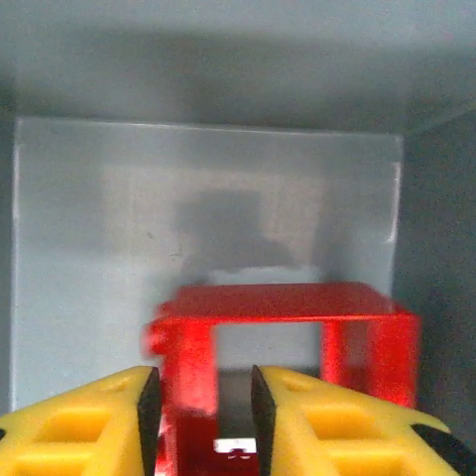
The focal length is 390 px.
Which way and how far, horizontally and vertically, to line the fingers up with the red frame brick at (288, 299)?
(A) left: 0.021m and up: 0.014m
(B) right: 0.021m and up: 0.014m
B
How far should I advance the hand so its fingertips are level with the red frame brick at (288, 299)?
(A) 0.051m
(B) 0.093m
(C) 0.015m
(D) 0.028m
C
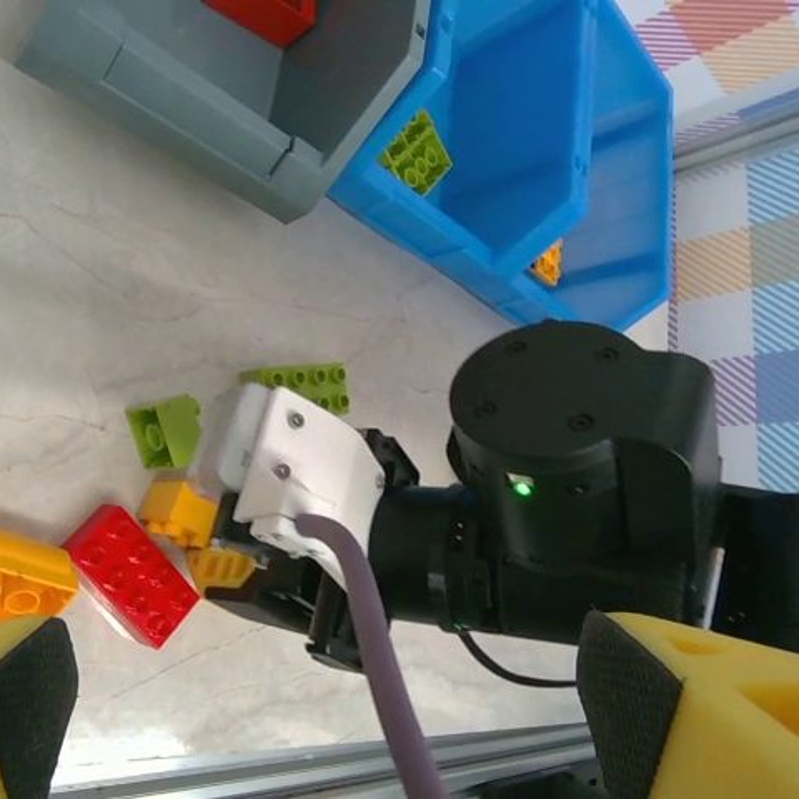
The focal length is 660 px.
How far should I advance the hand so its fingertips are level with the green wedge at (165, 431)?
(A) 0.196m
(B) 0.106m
A
